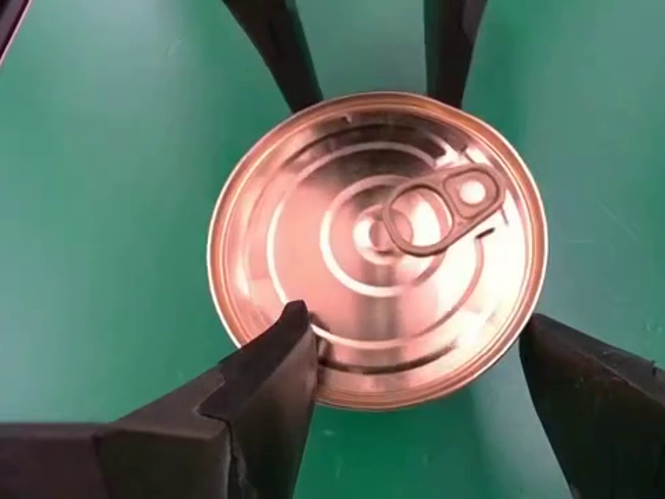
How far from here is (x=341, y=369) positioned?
0.343 feet

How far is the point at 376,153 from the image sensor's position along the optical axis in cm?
11.8

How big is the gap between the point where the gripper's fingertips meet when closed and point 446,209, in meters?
0.030

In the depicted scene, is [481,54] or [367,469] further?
[481,54]

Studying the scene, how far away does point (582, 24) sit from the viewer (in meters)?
0.180

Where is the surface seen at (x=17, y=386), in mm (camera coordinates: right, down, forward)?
(-100, 43, 152)

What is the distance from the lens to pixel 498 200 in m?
0.104

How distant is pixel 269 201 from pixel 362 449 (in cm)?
7.6

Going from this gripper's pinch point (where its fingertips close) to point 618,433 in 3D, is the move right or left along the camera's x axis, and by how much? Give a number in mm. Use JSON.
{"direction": "right", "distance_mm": 21}

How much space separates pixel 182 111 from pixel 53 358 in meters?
0.101

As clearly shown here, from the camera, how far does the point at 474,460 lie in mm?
125

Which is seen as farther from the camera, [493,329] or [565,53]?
[565,53]

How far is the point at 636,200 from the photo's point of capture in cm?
14.7

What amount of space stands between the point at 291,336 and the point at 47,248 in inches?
4.85

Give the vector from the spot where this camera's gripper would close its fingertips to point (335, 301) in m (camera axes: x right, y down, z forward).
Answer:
(-0.021, -0.006, 0.002)

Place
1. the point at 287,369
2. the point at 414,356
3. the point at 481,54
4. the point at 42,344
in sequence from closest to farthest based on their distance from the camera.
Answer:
the point at 287,369
the point at 414,356
the point at 42,344
the point at 481,54

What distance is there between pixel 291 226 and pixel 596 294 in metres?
0.101

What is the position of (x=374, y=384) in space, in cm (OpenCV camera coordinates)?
(1.0, 3.1, 10.2)

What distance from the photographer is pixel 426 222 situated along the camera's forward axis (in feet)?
0.359

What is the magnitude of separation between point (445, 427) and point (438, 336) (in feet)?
0.140

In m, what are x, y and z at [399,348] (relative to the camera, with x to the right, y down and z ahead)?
(0.016, 0.023, 0.103)

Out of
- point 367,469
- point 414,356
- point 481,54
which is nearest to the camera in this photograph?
point 414,356

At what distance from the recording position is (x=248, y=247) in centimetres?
11.7

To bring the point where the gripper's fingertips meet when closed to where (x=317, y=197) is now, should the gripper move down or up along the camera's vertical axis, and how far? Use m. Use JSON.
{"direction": "up", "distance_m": 0.033}

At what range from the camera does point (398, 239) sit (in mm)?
105

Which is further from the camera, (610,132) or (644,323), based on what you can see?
(610,132)

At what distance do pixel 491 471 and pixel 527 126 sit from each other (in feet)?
0.399
